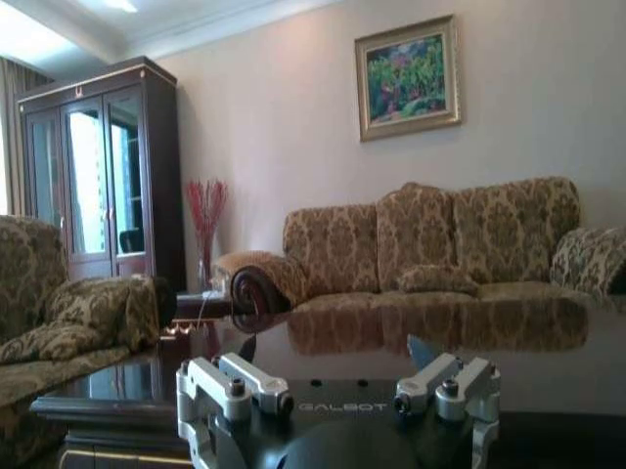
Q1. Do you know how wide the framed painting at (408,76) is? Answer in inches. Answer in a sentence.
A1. Edge to edge, the framed painting at (408,76) spans 31.5 inches.

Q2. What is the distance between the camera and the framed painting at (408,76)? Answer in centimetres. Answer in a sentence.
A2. The framed painting at (408,76) has a depth from the camera of 258.7 centimetres.

